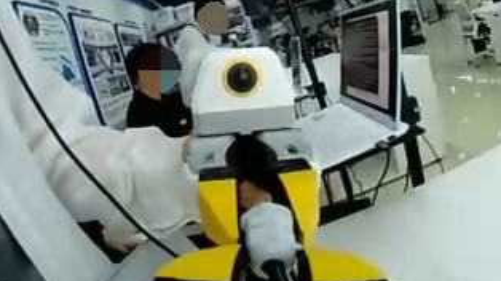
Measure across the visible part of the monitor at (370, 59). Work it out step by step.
Real size ≈ 23.7 cm
Edges: (370, 3), (370, 115)
Apparent size = 115 - 3 = 112 px
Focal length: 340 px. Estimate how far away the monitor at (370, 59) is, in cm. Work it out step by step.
Depth = focal length × real size / apparent size = 340 × 23.7 / 112 = 71.9 cm
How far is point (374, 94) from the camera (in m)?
0.68
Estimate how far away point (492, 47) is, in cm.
364.3
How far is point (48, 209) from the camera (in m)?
0.23
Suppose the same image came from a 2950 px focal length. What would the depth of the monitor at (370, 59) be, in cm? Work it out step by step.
Depth = focal length × real size / apparent size = 2950 × 23.7 / 112 = 624.2 cm
